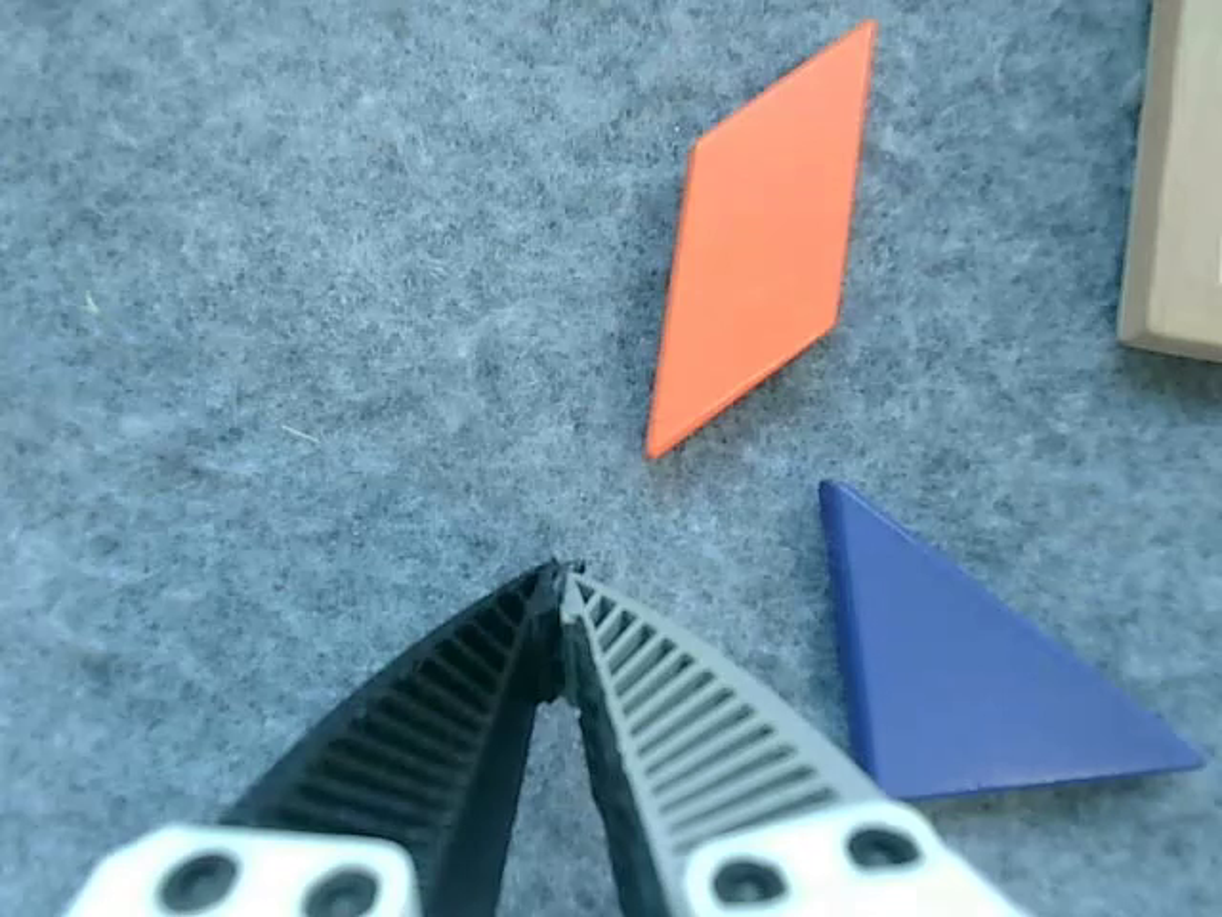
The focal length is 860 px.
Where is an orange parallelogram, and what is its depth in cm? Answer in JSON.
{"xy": [764, 241], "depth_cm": 12.6}
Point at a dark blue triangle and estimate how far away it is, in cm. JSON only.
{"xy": [948, 671], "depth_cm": 12.1}
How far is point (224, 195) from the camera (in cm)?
13.7
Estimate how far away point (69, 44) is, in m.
0.140
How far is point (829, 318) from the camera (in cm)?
12.5
